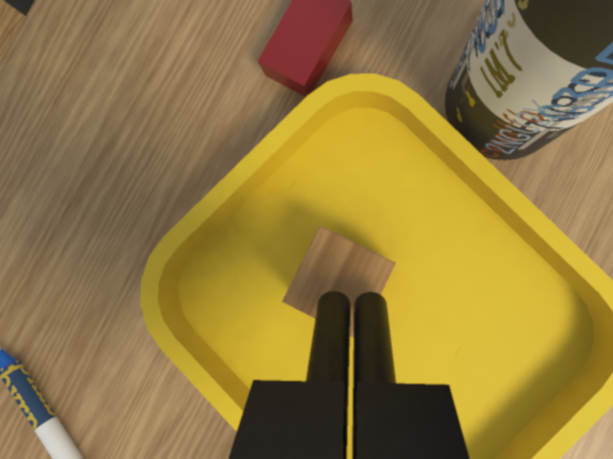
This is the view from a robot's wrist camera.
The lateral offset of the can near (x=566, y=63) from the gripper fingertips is 5.3 cm right.
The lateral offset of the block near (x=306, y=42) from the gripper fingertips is 2.1 cm left.
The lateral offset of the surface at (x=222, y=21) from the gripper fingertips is 6.4 cm left.
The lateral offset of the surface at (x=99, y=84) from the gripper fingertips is 12.4 cm left.
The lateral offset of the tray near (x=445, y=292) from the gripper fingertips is 4.2 cm right.
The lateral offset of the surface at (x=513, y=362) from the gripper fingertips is 7.1 cm right.
